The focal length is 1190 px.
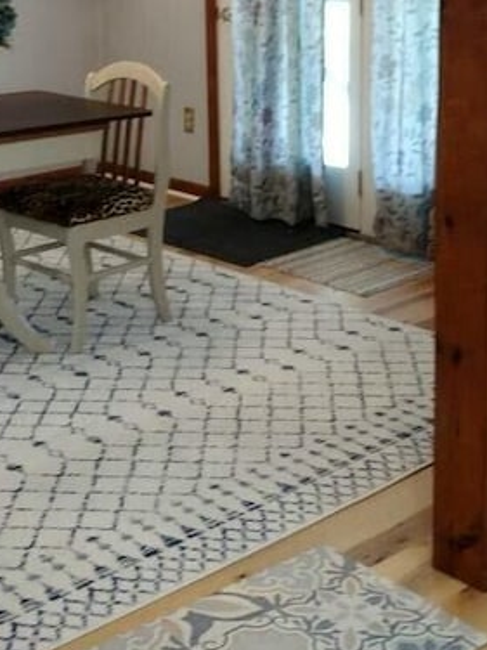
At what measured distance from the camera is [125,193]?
163 inches

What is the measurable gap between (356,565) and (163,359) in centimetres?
137

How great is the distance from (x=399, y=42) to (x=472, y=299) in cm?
252

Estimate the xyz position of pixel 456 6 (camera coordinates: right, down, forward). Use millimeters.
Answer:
(426, -634, 2327)

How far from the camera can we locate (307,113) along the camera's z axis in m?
5.23

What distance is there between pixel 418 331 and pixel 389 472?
41.8 inches

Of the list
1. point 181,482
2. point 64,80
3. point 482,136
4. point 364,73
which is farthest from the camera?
point 64,80

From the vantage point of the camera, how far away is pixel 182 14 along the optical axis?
5.84 meters

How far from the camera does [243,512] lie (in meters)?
2.98

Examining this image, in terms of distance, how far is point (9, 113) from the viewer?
13.0 ft

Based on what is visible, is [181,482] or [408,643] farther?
[181,482]

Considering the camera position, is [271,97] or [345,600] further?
[271,97]

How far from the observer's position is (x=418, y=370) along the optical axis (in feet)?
12.6

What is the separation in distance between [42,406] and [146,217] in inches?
33.4

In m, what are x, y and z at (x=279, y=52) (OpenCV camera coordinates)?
(0.16, -1.21, 5.23)

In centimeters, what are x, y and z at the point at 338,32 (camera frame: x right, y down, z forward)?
(42, -128, 512)

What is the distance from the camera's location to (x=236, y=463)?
10.6 ft

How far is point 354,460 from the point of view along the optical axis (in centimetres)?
324

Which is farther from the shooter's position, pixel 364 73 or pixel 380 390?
pixel 364 73

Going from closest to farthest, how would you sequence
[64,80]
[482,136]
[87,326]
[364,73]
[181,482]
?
[482,136] → [181,482] → [87,326] → [364,73] → [64,80]

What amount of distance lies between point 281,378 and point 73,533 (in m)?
1.08

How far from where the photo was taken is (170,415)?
353 centimetres

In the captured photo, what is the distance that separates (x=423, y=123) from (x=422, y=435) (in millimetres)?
1800
